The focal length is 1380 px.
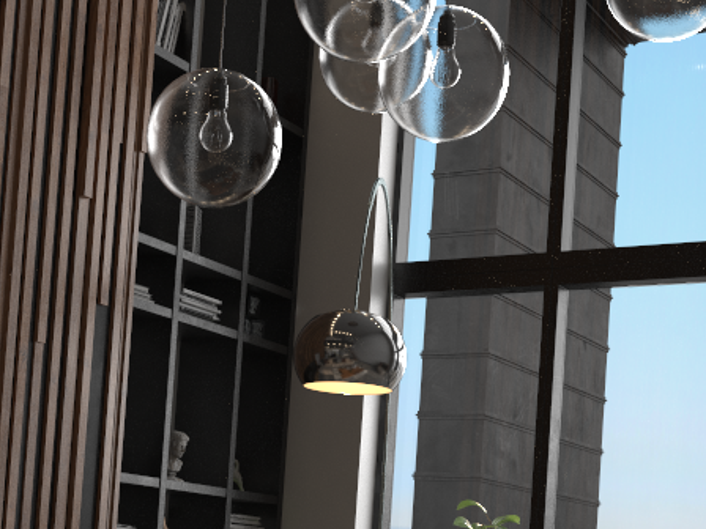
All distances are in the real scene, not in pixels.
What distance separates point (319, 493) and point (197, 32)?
220cm

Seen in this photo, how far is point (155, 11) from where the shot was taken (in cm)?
583

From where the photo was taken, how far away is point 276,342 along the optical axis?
6920mm

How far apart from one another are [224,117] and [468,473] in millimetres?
4431

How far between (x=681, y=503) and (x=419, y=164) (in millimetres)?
2165

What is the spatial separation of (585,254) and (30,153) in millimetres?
2598

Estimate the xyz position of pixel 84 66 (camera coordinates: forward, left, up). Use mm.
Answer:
(5459, 1033, 744)

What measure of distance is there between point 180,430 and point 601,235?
7.09 feet

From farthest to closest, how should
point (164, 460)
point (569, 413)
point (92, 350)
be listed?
point (569, 413) > point (164, 460) > point (92, 350)

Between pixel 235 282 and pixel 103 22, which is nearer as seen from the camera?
pixel 103 22

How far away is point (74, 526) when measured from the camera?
16.9 ft

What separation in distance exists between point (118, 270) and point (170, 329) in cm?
61

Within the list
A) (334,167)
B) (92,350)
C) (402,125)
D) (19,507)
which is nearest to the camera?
(402,125)

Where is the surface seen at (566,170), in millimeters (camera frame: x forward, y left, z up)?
(6587, -979, 414)

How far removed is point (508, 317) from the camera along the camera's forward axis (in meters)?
6.67

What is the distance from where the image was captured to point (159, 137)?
242 cm

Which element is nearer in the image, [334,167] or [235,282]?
[235,282]

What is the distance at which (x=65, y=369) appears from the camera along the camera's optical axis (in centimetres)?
520

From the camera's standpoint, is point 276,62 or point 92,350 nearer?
point 92,350

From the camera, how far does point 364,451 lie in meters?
6.63

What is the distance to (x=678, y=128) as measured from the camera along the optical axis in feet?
21.2

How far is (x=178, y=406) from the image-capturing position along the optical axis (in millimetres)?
6581

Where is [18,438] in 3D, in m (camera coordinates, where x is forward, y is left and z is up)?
(4.95, 1.22, -0.63)
